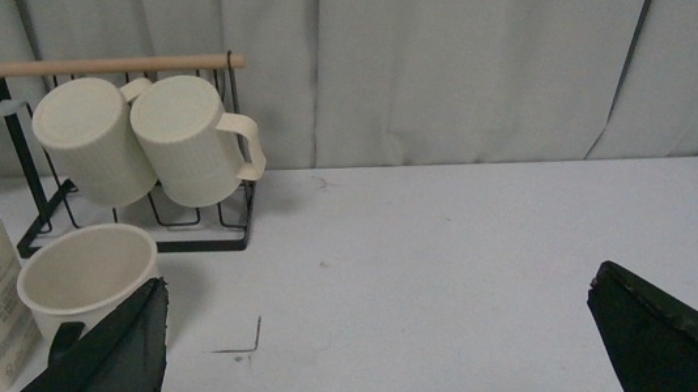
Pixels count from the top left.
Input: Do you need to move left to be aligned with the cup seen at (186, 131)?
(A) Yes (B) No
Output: A
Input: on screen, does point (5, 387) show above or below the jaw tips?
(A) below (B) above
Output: A
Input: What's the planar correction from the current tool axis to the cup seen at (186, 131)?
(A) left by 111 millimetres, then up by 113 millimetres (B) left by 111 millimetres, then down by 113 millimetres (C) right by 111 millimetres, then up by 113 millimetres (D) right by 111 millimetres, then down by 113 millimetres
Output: B
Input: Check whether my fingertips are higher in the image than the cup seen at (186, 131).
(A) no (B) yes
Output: A
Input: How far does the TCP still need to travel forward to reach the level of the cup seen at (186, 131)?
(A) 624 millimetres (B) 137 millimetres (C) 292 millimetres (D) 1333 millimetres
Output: C
